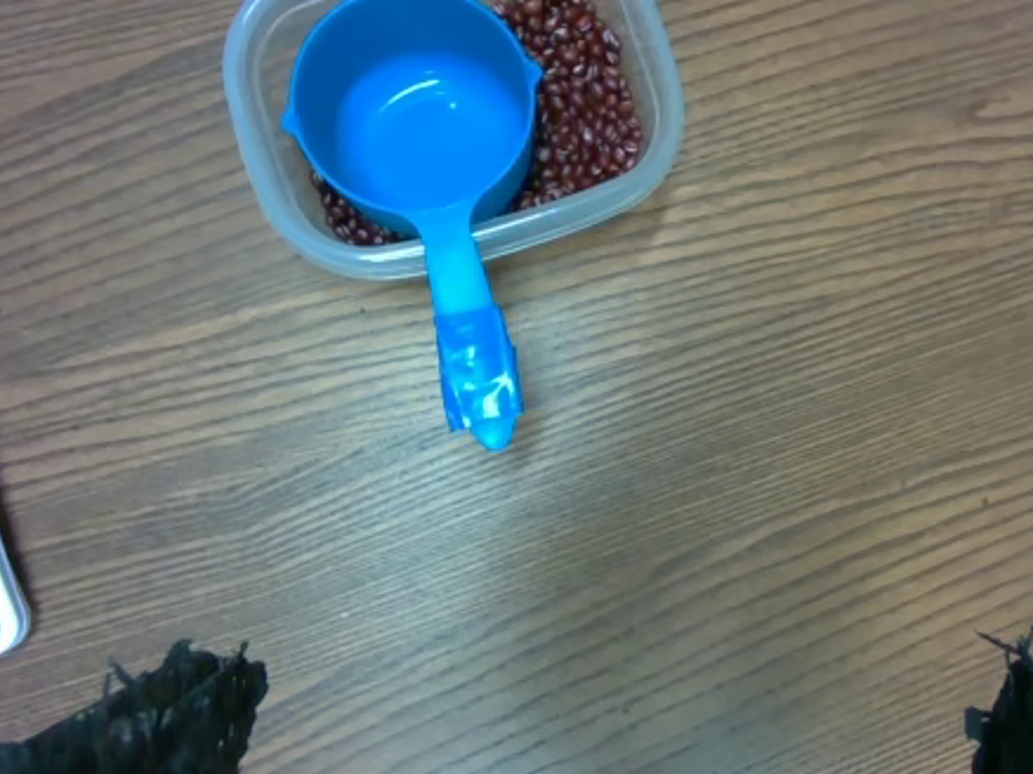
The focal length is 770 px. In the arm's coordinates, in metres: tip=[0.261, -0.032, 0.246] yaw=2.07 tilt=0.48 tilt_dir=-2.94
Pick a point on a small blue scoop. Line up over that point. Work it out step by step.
Small blue scoop: at (416, 74)
Where the gripper would land: (546, 514)
Gap right in the image: about -0.056 m
Gap up in the image: about 0.187 m
Image right, in the arm's axes = (cos(yaw), sin(yaw)) = (cos(2.07), sin(2.07)) = (-0.479, 0.878)
Image up, in the arm's axes = (-sin(yaw), cos(yaw)) = (-0.878, -0.479)
Move = gap right * image right + gap up * image up = -0.056 * (-0.479, 0.878) + 0.187 * (-0.878, -0.479) = (-0.137, -0.139) m
Target = tip + move = (0.261, -0.032) + (-0.137, -0.139) = (0.124, -0.171) m
Length of the move = sqrt((-0.137)^2 + (-0.139)^2) = 0.195 m
Lined up before the move (within 0.02 m)? 0.195 >= 0.02, so no
